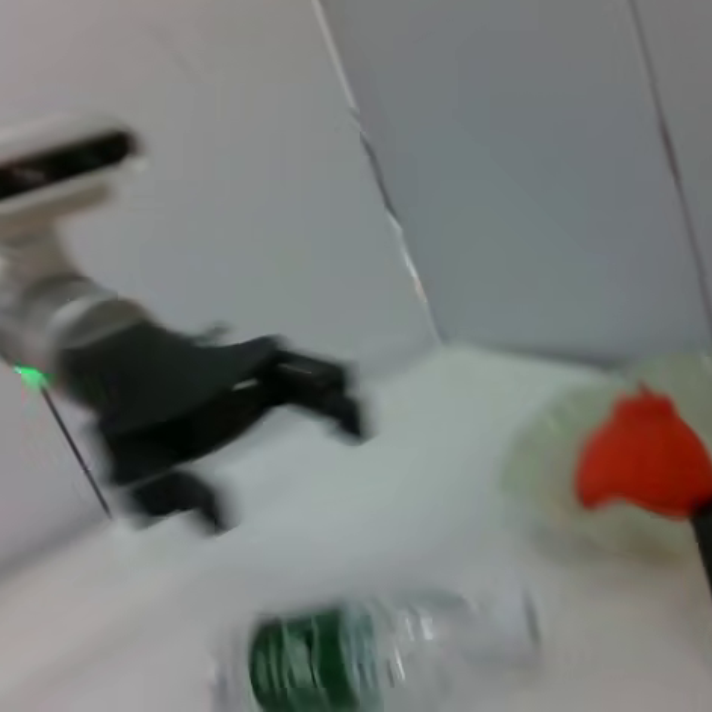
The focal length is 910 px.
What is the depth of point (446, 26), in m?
0.794
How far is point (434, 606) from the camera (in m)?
0.491
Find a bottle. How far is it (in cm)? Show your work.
Position in the image: (405, 652)
Endpoints: (221, 650), (538, 650)
Size in the image = 538 − 221 = 317 px
Physical size ≈ 17.2 cm
Distance = focal length × physical size / size in the image = 910 × 17.2 / 317 = 49.4 cm
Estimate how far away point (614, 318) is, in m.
0.800
